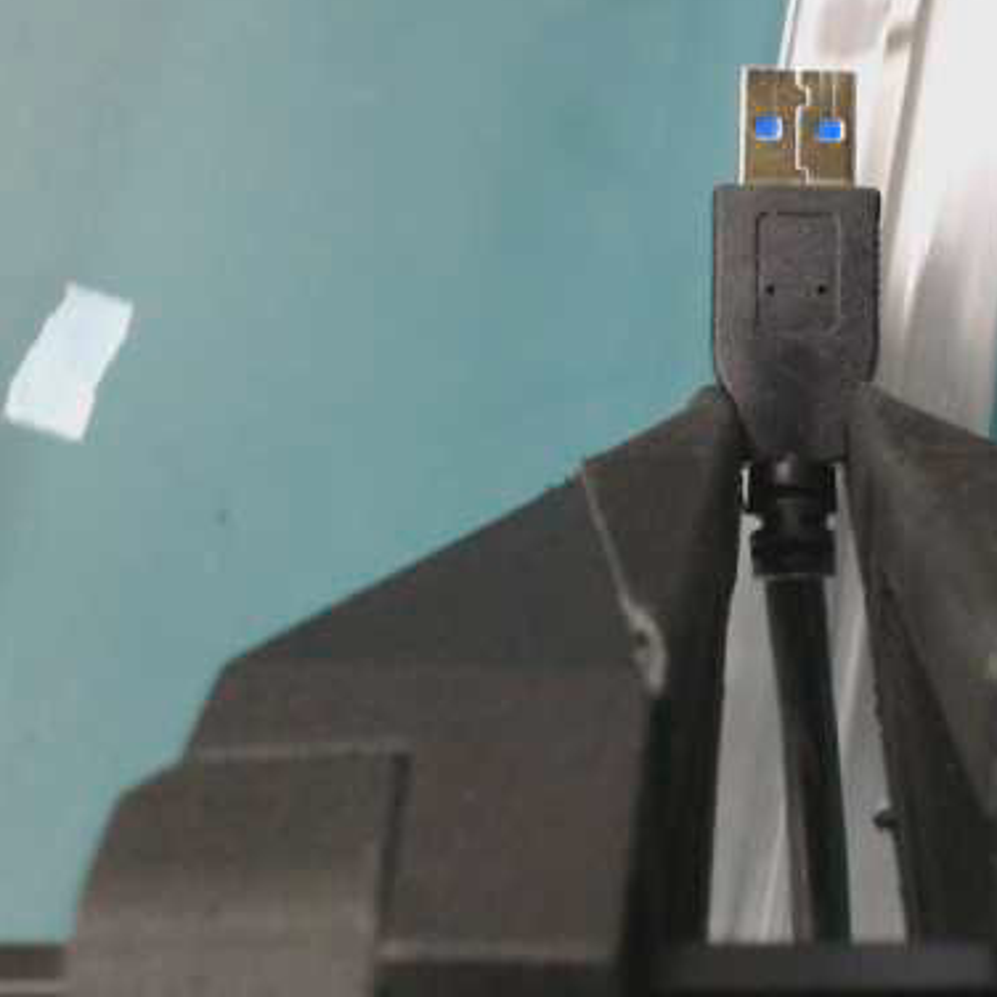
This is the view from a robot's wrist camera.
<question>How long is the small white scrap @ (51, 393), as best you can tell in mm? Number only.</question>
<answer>18</answer>
